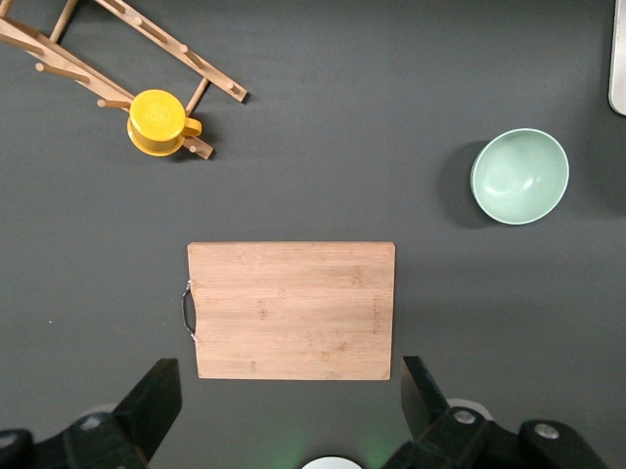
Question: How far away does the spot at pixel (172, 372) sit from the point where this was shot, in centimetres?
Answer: 14.3 centimetres

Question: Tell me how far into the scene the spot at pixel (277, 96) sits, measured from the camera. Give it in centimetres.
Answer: 57.3 centimetres

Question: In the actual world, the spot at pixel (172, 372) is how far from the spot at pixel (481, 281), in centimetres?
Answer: 57.8 centimetres

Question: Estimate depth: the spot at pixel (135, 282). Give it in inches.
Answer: 25.1 inches

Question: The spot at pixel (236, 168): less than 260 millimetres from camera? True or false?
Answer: False

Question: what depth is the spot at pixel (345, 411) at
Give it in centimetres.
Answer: 67.2 centimetres

